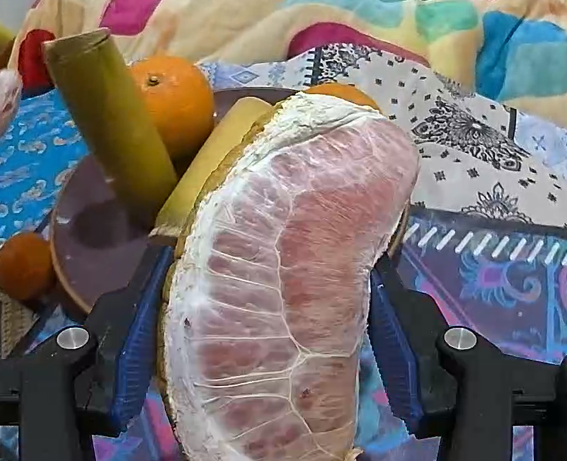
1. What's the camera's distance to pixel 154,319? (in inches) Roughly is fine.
roughly 4 inches
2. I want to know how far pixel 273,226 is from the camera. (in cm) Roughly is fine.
roughly 10 centimetres
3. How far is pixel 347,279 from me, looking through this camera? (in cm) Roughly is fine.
roughly 10 centimetres
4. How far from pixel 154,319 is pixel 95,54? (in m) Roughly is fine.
roughly 0.13 metres
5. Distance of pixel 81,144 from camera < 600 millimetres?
yes
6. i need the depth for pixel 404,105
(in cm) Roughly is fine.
roughly 35 centimetres
